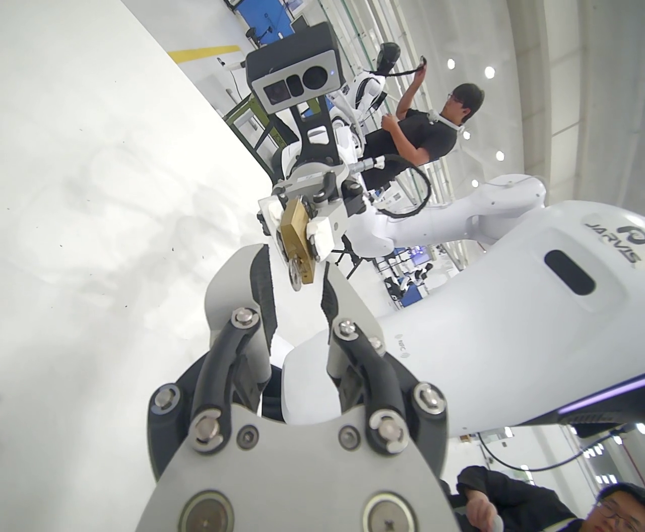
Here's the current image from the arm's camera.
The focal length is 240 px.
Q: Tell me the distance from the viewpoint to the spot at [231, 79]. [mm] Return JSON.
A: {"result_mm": 2838}
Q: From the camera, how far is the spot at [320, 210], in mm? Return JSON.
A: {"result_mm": 164}
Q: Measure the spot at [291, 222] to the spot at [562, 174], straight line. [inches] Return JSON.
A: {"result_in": 240.5}
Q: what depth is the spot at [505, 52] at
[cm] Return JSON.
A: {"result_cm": 314.8}
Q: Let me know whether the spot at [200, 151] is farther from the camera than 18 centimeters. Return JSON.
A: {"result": true}
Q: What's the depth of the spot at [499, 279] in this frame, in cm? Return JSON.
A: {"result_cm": 32.3}
